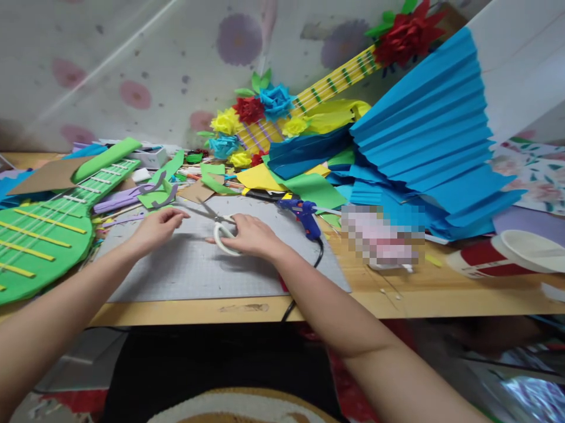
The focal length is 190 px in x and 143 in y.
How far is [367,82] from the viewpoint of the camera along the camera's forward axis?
51.3 centimetres

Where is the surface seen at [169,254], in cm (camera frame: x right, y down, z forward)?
(-21.2, 11.0, 31.2)

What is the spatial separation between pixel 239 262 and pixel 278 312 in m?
0.116

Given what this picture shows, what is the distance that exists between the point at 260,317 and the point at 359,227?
29.5cm

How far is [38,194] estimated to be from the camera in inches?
11.33

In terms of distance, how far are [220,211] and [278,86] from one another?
15.62 inches

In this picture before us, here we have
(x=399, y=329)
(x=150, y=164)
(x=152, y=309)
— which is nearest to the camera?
(x=152, y=309)

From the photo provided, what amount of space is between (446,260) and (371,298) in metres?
0.208

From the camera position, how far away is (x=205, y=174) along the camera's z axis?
1.467 ft

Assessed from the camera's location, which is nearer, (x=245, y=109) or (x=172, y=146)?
(x=245, y=109)

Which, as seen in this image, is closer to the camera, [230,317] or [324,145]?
[230,317]

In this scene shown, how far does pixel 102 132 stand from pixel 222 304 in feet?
2.179

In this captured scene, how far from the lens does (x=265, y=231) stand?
0.317 meters

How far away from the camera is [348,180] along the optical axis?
1.809 ft

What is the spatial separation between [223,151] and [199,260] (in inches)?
15.47

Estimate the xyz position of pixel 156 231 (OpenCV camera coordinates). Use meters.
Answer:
(-0.182, 0.040, 0.238)

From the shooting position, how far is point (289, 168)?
0.523 metres

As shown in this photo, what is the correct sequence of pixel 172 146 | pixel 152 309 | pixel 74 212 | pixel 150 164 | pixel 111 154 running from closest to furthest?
pixel 152 309 < pixel 74 212 < pixel 111 154 < pixel 150 164 < pixel 172 146

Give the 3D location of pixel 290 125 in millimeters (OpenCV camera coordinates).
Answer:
(15, -290, 492)

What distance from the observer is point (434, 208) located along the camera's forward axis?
0.499m

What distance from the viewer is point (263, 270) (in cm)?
33.8

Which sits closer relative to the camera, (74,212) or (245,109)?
(74,212)

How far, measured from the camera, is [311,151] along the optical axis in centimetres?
52.2
